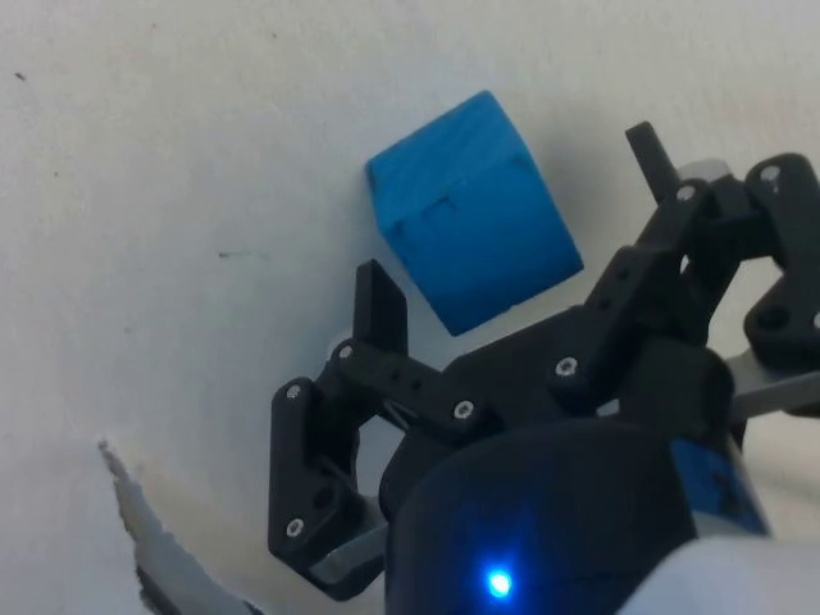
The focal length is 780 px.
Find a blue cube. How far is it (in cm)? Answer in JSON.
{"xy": [468, 217], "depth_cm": 22.6}
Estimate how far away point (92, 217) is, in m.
0.266
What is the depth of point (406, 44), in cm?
24.7
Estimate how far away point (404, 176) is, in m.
0.242
